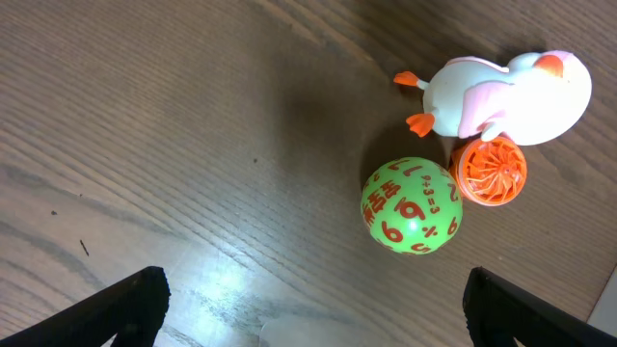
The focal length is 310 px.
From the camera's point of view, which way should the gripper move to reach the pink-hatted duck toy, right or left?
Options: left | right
right
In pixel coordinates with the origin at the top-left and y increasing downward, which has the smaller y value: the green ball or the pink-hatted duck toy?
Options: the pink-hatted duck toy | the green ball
the pink-hatted duck toy
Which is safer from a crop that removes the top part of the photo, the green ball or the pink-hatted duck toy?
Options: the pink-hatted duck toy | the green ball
the green ball
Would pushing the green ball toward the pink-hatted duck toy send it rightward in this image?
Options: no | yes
yes
